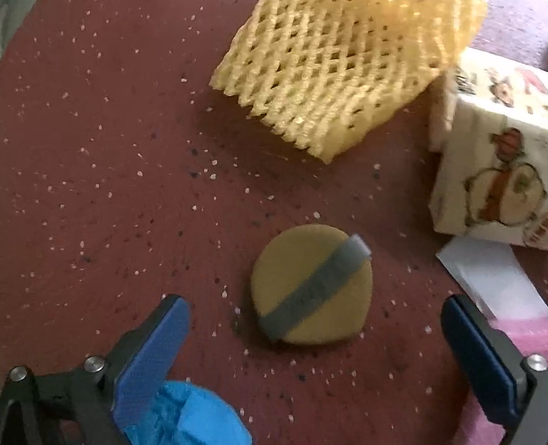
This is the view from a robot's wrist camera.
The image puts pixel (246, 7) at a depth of fifteen centimetres.
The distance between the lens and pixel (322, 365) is twelve centimetres.
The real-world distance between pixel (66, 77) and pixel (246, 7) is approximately fourteen centimetres.
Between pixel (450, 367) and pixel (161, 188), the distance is sixteen centimetres.
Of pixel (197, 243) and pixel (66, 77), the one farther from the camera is pixel (66, 77).
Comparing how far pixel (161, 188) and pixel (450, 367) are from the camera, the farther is pixel (161, 188).
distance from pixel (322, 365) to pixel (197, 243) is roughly eight centimetres
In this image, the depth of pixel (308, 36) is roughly twelve centimetres.
